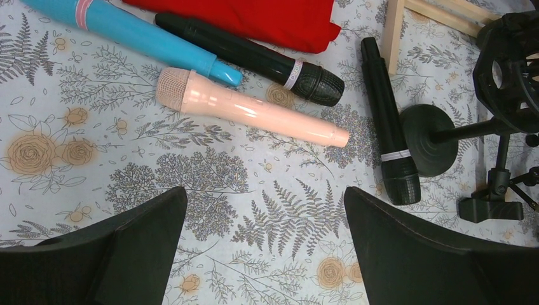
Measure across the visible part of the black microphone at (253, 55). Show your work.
Physical size ≈ 22.9 cm
Edges: (159, 13), (340, 95)
Size in pixels = √((340 − 159)² + (95 − 13)²) = 199 px
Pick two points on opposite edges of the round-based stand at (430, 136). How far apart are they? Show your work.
Physical size ≈ 10.4 cm
Edges: (421, 104), (441, 173)
Size in pixels = √((441 − 421)² + (173 − 104)²) = 72 px
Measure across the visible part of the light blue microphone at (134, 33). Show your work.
Physical size ≈ 3.1 cm
Edges: (129, 46), (140, 19)
Size in pixels = √((140 − 129)² + (46 − 19)²) = 29 px
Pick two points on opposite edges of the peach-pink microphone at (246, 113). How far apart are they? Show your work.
Physical size ≈ 20.9 cm
Edges: (158, 80), (329, 145)
Size in pixels = √((329 − 158)² + (145 − 80)²) = 183 px
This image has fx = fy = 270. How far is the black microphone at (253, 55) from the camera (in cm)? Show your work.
Depth = focal length × physical size / size in pixels = 270 × 22.9 / 199 = 31.1 cm
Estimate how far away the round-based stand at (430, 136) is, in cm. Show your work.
Depth = focal length × physical size / size in pixels = 270 × 10.4 / 72 = 39.0 cm
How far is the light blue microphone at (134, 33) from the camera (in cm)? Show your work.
Depth = focal length × physical size / size in pixels = 270 × 3.1 / 29 = 28.9 cm
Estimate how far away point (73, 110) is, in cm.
29.0
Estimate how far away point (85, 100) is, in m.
0.29
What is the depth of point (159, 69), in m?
0.32
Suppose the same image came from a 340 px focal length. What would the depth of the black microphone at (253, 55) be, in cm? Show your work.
Depth = focal length × physical size / size in pixels = 340 × 22.9 / 199 = 39.1 cm
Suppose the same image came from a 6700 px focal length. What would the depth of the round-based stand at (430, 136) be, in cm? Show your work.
Depth = focal length × physical size / size in pixels = 6700 × 10.4 / 72 = 967.8 cm
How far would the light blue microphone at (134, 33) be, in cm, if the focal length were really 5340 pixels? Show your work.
Depth = focal length × physical size / size in pixels = 5340 × 3.1 / 29 = 570.8 cm
